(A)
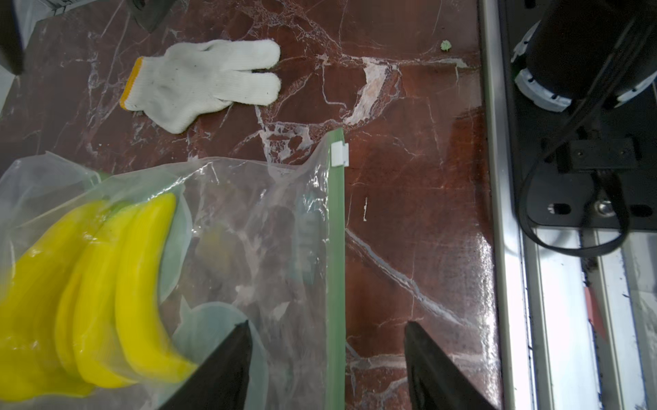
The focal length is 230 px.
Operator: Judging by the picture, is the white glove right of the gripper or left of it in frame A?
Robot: Left
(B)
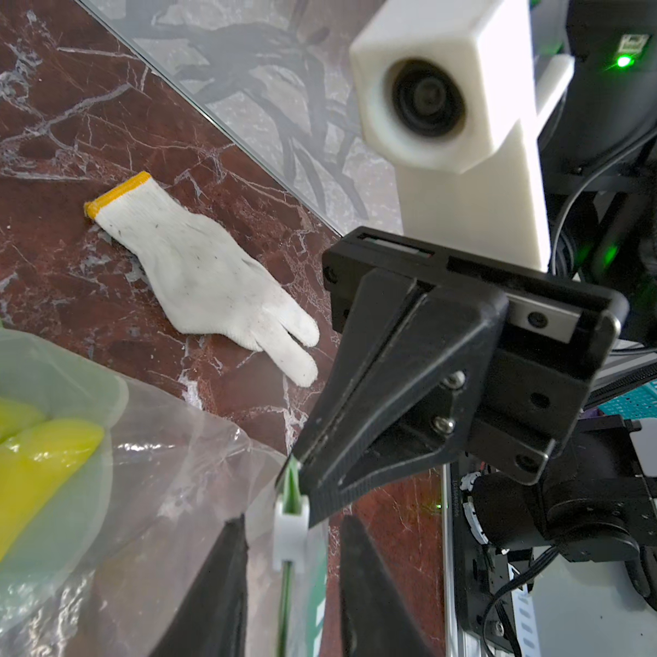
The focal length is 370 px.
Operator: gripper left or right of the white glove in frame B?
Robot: Right
